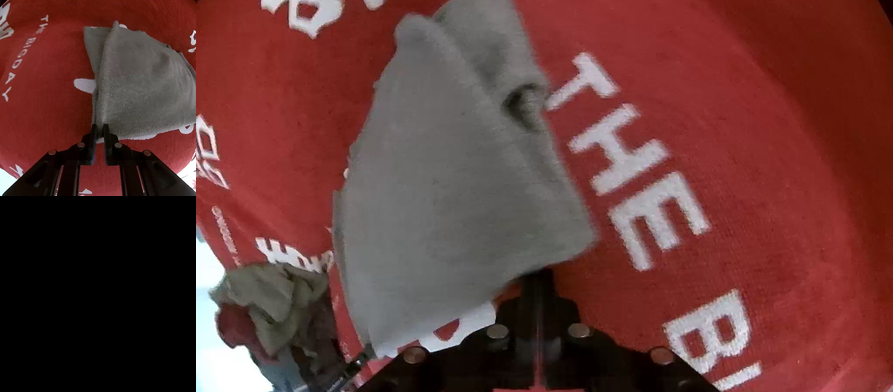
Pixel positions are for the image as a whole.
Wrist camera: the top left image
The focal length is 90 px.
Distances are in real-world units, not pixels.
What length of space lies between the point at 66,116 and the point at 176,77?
0.27m

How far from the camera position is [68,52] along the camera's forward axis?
168 millimetres

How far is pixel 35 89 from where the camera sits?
0.455 feet

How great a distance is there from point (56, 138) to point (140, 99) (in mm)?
150

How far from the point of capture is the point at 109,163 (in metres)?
0.06

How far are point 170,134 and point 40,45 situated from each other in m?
0.37

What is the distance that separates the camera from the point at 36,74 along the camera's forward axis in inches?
5.77

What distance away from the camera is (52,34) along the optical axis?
0.18m

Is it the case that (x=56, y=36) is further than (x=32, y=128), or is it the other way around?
(x=56, y=36)

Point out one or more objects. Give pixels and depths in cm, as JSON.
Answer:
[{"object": "small grey fleecy garment", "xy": [142, 84], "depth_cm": 14.8}, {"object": "red cloth", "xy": [42, 84], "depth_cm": 14.2}]

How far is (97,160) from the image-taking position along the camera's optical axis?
12.2 centimetres

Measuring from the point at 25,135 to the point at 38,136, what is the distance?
0.03 m

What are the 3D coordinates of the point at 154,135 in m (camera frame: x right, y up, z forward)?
(0.104, -0.068, 0.138)

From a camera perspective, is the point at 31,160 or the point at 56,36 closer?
the point at 31,160

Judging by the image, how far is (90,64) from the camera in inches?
6.48

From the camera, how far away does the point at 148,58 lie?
0.17 metres

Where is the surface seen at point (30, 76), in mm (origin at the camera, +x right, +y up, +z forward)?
(-132, 44, 144)

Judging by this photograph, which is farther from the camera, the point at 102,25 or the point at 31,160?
the point at 102,25
